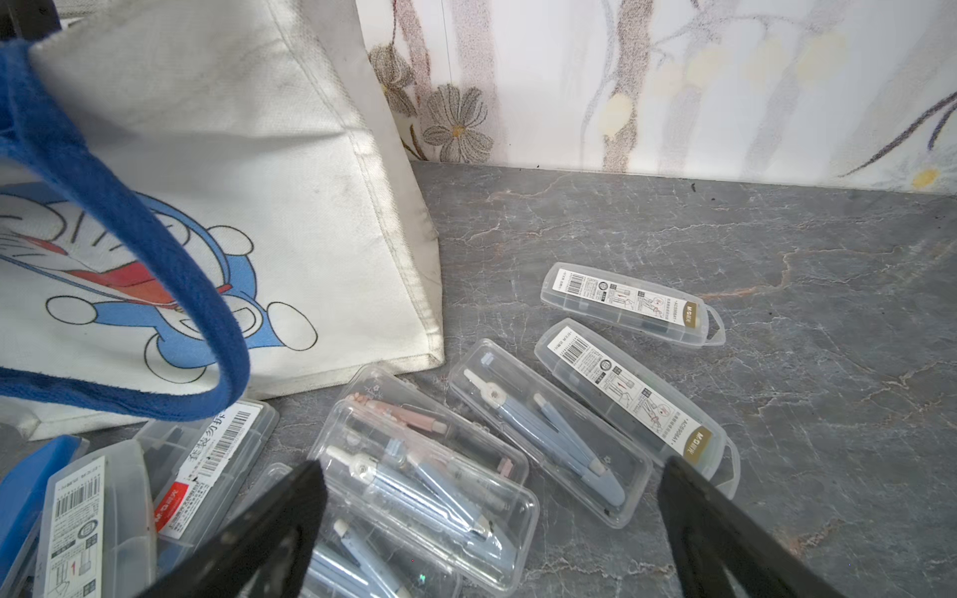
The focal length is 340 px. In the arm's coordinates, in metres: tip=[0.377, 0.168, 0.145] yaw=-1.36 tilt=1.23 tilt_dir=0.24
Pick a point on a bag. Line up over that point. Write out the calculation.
Bag: pixel (264, 247)
Going straight down, the gripper lands at: (510, 561)
Error right in the image ≈ -0.130 m
Error up in the image ≈ 0.121 m
Image right, in the arm's axes = (cos(yaw), sin(yaw)) = (cos(-1.36), sin(-1.36)) = (0.209, -0.978)
Image up, in the arm's axes = (-sin(yaw), cos(yaw)) = (0.978, 0.209)
Move = error right · image right + error up · image up = -0.130 · (0.209, -0.978) + 0.121 · (0.978, 0.209) = (0.091, 0.152) m
New position = tip + move = (0.377, 0.168) + (0.091, 0.152) = (0.468, 0.320) m
Distance to move = √(0.091² + 0.152²) = 0.177 m
Lined up before the move (within 0.02 m)? 0.177 ≥ 0.02, so no
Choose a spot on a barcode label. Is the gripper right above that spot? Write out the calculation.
Barcode label: pixel (91, 487)
Going straight down, the gripper lands at: (510, 561)
Error right in the image ≈ -0.240 m
Error up in the image ≈ 0.029 m
Image right, in the arm's axes = (cos(yaw), sin(yaw)) = (cos(-1.36), sin(-1.36)) = (0.209, -0.978)
Image up, in the arm's axes = (-sin(yaw), cos(yaw)) = (0.978, 0.209)
Move = error right · image right + error up · image up = -0.240 · (0.209, -0.978) + 0.029 · (0.978, 0.209) = (-0.022, 0.241) m
New position = tip + move = (0.377, 0.168) + (-0.022, 0.241) = (0.355, 0.409) m
Distance to move = √((-0.022)² + 0.241²) = 0.242 m
Lined up (within 0.02 m)? 0.242 ≥ 0.02, so no
